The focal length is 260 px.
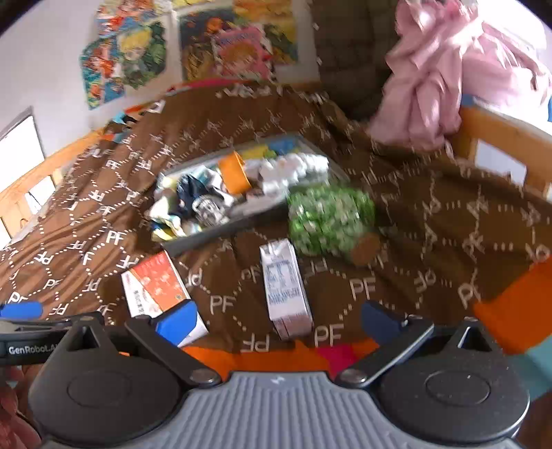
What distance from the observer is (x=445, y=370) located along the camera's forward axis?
0.050m

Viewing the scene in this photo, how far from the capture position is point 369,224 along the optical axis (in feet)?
1.061

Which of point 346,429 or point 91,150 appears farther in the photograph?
point 91,150

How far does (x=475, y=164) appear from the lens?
0.399 m

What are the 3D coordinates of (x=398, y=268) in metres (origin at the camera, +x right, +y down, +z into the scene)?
(0.155, 0.037, 0.304)

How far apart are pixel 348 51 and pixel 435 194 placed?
24.84 inches

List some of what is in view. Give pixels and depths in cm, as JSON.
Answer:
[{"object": "milk carton", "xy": [285, 287], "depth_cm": 28.1}]

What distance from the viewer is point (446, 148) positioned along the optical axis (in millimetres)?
379

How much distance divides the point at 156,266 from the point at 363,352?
283mm

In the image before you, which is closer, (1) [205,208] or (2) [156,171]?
(1) [205,208]

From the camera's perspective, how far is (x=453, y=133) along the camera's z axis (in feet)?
1.294

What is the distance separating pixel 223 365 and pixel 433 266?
26.8 cm

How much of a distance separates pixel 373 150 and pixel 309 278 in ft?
0.972

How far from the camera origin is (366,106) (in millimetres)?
669

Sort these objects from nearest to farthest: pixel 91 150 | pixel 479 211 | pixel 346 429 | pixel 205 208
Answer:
pixel 346 429, pixel 479 211, pixel 205 208, pixel 91 150

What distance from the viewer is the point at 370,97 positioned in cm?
64.0

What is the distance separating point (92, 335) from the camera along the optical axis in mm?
64

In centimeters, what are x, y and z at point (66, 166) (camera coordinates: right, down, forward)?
(-77.6, -26.9, 66.2)
